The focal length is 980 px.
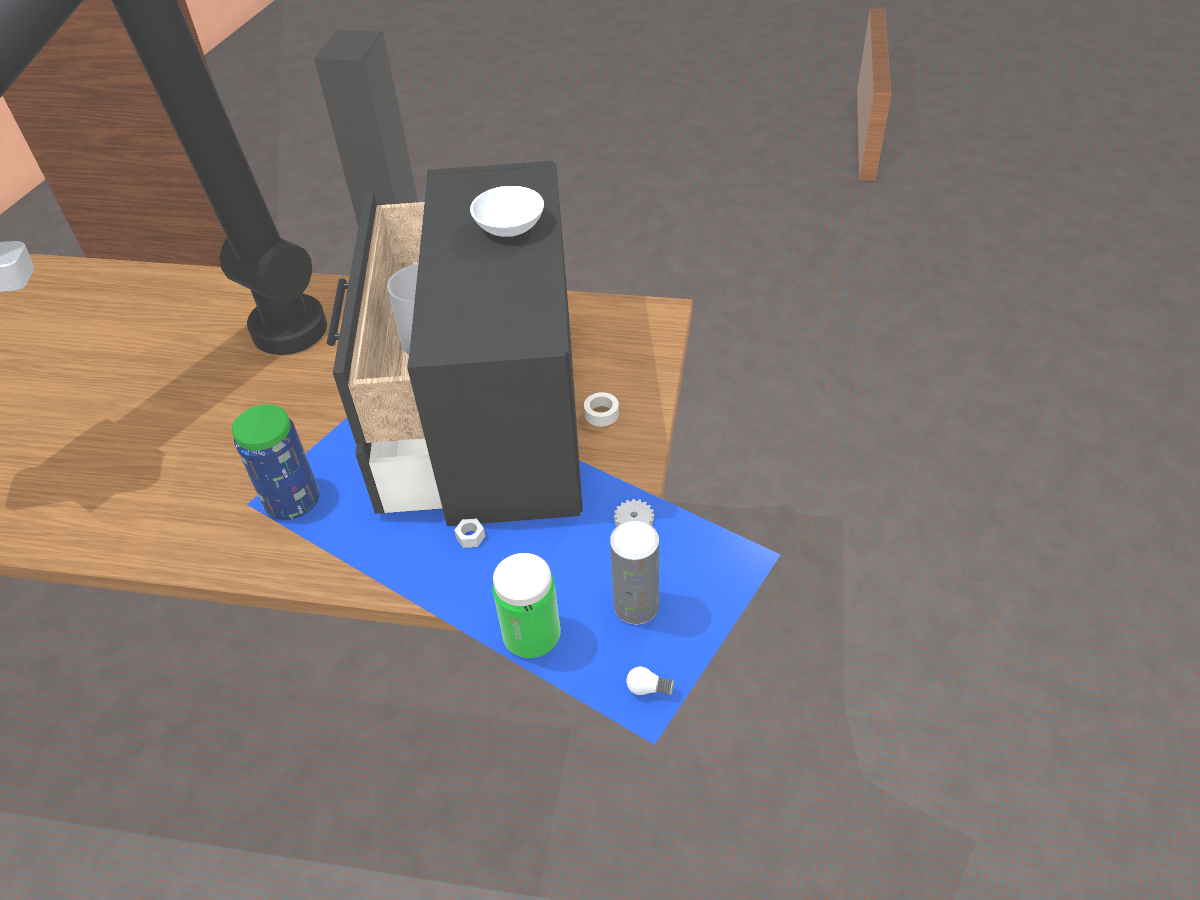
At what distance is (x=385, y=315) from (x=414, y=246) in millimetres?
138

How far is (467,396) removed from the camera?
109.7cm

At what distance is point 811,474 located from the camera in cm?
233.7

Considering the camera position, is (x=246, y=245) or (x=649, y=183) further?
(x=649, y=183)

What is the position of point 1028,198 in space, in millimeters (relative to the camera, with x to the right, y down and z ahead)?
(1339, -786, 3075)

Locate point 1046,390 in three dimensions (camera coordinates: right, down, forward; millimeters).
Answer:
(1132, -151, 2495)

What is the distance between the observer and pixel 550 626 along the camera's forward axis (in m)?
1.092

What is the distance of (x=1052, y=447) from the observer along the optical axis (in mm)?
2363

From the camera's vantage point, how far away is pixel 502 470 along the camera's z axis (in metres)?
1.189

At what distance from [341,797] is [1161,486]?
1.913 metres

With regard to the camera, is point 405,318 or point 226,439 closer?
point 405,318

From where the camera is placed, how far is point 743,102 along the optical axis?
356.3 centimetres

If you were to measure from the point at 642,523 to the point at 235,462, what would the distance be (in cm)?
61.7

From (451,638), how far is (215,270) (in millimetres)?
877

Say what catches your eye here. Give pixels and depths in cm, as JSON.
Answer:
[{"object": "nut", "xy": [466, 528], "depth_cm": 124.7}]

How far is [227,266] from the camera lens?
4.690 feet

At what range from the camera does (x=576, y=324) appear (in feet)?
4.999
